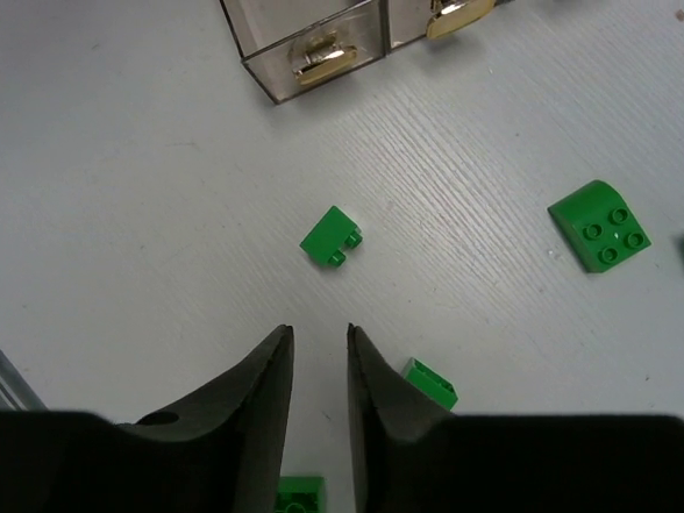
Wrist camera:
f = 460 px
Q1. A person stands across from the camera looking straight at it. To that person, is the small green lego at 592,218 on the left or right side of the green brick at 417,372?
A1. Left.

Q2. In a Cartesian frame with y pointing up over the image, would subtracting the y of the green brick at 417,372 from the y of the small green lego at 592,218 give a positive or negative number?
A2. Positive.

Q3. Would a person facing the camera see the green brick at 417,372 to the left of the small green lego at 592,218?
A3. No.

